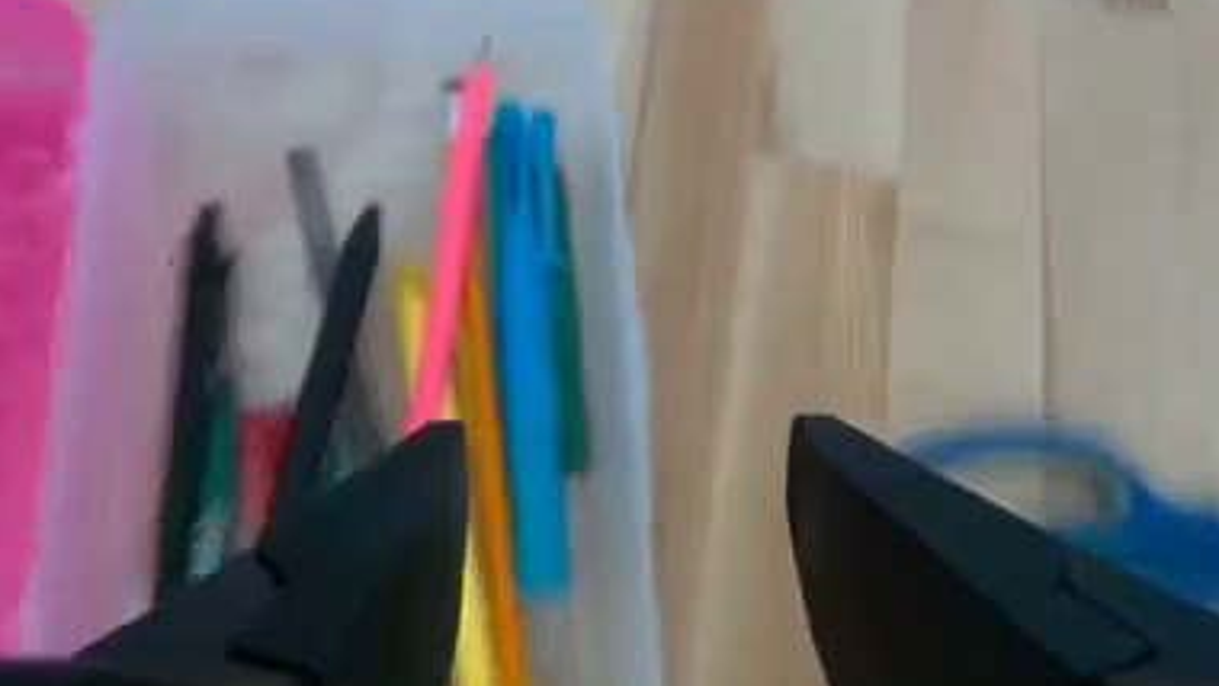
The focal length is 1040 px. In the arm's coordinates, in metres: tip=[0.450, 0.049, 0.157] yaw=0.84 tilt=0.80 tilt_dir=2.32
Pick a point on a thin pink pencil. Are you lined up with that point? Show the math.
Thin pink pencil: at (479, 84)
Going straight down, the gripper lands at: (531, 642)
Offset right in the image ~ -0.015 m
Offset up in the image ~ 0.146 m
Image right, in the arm's axes = (cos(yaw), sin(yaw)) = (cos(0.84), sin(0.84)) = (0.667, 0.745)
Image up, in the arm's axes = (-sin(yaw), cos(yaw)) = (-0.745, 0.667)
Move = offset right * image right + offset up * image up = -0.015 * (0.667, 0.745) + 0.146 * (-0.745, 0.667) = (-0.119, 0.086) m
Target = tip + move = (0.450, 0.049) + (-0.119, 0.086) = (0.331, 0.135) m
Distance to move = sqrt((-0.119)**2 + 0.086**2) = 0.147 m
Lined up (within 0.02 m)? 0.147 >= 0.02, so no
